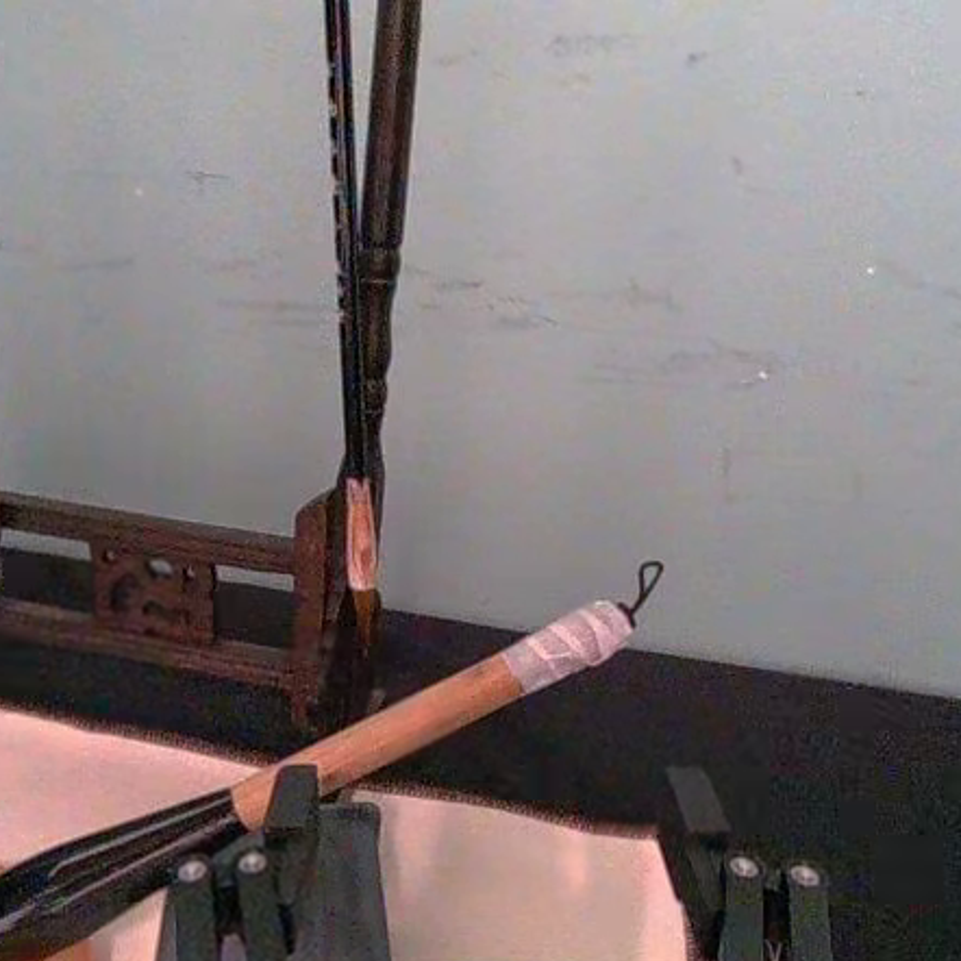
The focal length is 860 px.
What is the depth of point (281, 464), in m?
0.468
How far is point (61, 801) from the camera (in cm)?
32.3
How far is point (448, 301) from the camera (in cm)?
42.0
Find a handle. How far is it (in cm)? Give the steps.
Pixel: (583, 640)
Edge pixels: (235, 807), (629, 616)
Apparent size = sqrt((629 - 235)**2 + (807 - 616)**2) = 438 px
True size ~ 11.4 cm
Depth = focal length * true size / apparent size = 860 * 11.4 / 438 = 22.4 cm
